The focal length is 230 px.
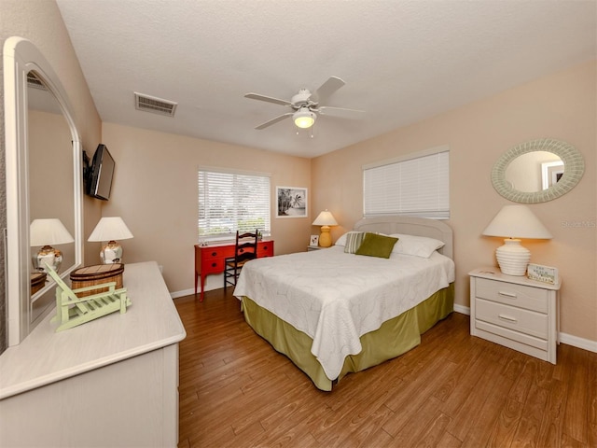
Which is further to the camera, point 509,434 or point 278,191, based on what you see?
point 278,191

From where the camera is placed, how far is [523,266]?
2.24m

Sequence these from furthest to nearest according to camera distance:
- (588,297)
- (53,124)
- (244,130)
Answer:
(244,130)
(588,297)
(53,124)

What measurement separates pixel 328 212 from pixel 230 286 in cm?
224

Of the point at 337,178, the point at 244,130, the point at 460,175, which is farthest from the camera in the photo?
the point at 337,178

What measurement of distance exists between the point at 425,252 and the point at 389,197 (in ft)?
3.83

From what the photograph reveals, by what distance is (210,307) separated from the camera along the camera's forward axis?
3211mm

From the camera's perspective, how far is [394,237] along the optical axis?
10.1 feet

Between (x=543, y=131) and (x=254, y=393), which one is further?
(x=543, y=131)

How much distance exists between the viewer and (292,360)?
1.98 meters

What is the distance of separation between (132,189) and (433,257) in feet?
13.3

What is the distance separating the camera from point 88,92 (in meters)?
2.30

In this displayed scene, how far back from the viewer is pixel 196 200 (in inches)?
150

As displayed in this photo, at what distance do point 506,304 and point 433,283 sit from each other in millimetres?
607

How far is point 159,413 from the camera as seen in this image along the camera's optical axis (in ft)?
2.88

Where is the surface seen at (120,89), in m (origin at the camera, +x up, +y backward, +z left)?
(1.35, -2.34, 1.78)

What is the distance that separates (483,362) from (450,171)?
2.13 m

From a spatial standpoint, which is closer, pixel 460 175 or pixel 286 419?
pixel 286 419

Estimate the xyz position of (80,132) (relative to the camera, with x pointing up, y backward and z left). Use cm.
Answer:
(74, -188, 175)

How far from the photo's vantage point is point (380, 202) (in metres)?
3.79

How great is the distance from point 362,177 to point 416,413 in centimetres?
328

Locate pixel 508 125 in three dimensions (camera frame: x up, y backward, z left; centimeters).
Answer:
(105, -249, -225)

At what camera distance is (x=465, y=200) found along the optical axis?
112 inches
